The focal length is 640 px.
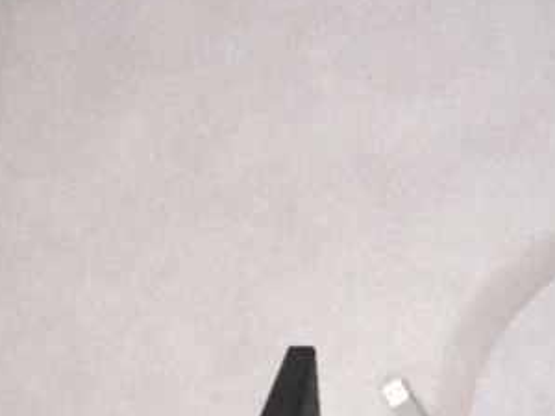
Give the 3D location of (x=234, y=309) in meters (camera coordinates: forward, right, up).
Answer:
(0.410, -0.027, -0.065)

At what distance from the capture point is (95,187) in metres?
0.479

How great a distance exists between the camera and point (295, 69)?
1.428 feet

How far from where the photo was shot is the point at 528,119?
0.361 m

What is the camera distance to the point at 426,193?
37.5 centimetres

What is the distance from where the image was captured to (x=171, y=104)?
0.469m

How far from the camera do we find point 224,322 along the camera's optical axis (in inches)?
16.16

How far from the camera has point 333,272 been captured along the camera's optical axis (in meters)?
0.388

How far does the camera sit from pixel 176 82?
1.549 ft

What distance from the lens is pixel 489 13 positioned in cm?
38.8
